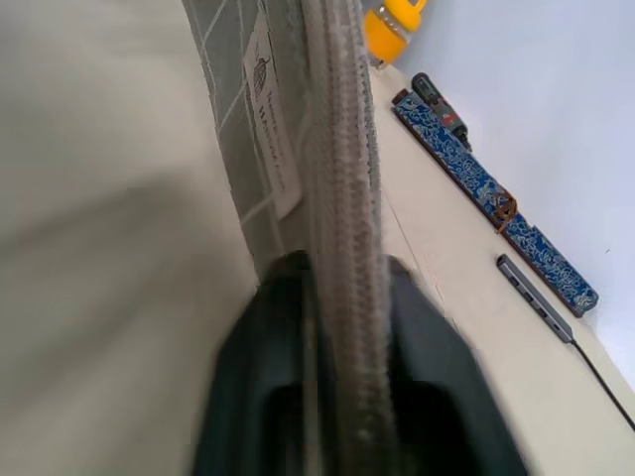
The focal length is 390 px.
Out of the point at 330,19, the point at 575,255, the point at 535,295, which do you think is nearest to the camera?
the point at 330,19

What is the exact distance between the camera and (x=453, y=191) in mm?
501

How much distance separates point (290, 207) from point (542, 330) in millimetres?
379

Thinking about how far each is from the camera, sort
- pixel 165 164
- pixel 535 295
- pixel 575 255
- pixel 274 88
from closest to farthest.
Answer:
pixel 274 88 → pixel 165 164 → pixel 535 295 → pixel 575 255

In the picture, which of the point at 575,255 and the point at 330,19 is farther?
the point at 575,255

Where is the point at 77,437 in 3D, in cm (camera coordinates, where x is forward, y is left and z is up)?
(10.8, 6.5, -5.6)

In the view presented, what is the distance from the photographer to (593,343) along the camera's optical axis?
46.9 cm

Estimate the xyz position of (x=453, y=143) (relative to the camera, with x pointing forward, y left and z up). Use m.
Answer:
(0.527, -0.193, 0.129)

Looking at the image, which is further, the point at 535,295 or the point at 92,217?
the point at 535,295

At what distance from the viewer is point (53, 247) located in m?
0.140

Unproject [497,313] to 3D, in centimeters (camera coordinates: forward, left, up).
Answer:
(33.6, -16.1, -6.5)

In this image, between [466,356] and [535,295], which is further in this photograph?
[535,295]

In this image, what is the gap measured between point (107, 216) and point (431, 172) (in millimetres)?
413

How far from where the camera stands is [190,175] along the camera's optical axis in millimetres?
206

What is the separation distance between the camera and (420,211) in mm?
380

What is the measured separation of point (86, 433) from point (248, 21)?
129 mm

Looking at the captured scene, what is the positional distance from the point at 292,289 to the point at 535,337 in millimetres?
366

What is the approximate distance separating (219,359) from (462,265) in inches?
13.09

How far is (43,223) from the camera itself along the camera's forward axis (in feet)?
0.470

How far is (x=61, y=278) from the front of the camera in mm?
134

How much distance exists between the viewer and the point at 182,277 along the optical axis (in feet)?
0.533

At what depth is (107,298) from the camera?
139 mm
